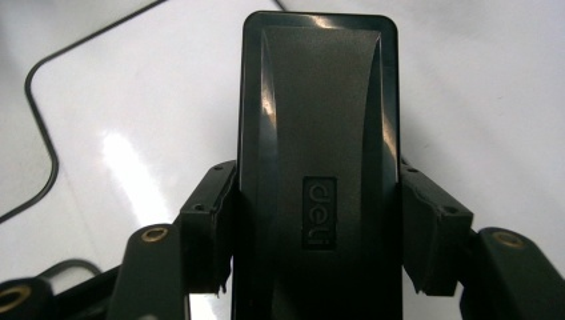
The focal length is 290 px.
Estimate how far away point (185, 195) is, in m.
0.15
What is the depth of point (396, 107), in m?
0.08
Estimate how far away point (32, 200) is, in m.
0.15
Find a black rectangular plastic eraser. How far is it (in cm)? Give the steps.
Pixel: (316, 258)
Opposite edges: (239, 166), (397, 166)
Size in the image = 397 - 239 = 158 px
Physical size: about 4.2 cm
Distance from the camera = focal length * physical size / size in the image = 290 * 4.2 / 158 = 7.7 cm
